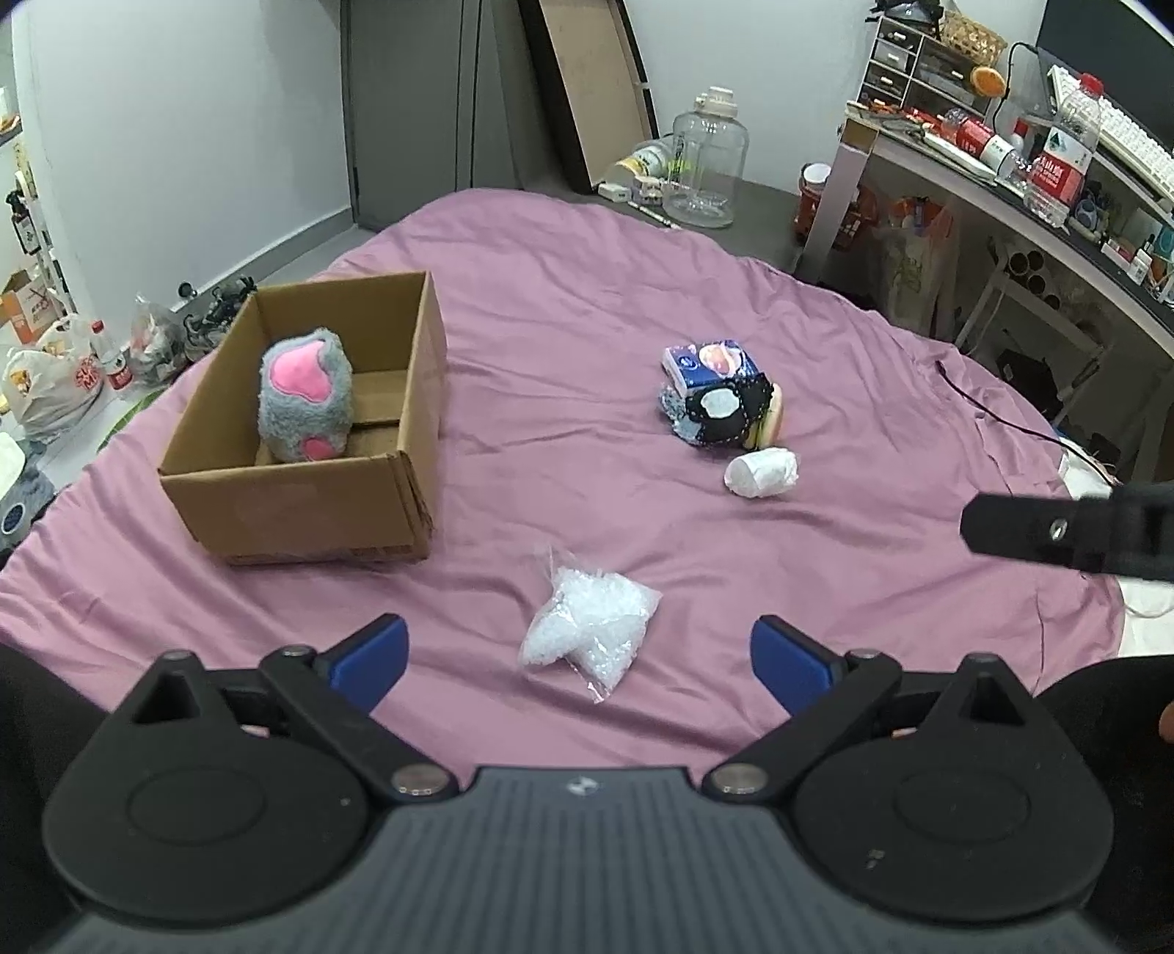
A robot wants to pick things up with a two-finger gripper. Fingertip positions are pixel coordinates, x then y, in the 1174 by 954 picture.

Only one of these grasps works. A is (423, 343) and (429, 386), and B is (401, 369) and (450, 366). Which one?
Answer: B

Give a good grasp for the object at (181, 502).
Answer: [[403, 379], [445, 376]]

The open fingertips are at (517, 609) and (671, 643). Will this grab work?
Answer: Yes

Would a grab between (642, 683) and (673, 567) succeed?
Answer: No

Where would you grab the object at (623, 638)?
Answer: [[524, 608], [658, 651]]

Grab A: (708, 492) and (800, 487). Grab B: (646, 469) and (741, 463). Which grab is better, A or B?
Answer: A

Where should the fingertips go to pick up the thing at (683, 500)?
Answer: [[723, 464], [749, 523]]

